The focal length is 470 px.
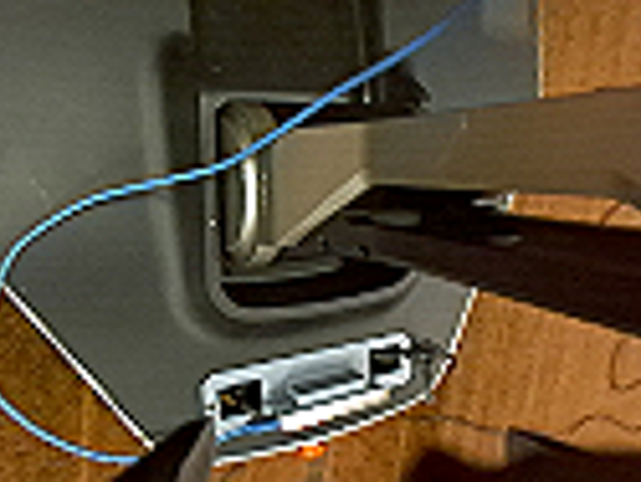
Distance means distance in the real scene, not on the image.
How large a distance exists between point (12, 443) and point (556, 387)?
1175mm

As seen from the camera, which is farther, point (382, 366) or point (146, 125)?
point (382, 366)

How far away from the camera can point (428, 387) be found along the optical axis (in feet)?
1.637

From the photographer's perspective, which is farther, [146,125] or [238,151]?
[146,125]

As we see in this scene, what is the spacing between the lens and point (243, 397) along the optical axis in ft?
1.303

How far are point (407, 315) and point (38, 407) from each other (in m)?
0.528

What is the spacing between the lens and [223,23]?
0.395 metres

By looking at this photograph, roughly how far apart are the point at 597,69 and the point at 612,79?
0.200 ft

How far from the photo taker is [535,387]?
1171 mm

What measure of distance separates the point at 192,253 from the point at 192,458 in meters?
0.259

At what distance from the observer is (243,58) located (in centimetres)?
40.5

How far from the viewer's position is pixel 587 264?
0.161 metres

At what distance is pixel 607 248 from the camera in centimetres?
23.2

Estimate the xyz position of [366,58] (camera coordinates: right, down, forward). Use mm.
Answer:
(45, -180, 466)

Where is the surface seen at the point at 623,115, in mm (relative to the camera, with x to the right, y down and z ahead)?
(81, -34, 133)

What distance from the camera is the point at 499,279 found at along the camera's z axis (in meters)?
0.184

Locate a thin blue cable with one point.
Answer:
[110, 197]

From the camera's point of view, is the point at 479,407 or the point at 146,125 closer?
the point at 146,125
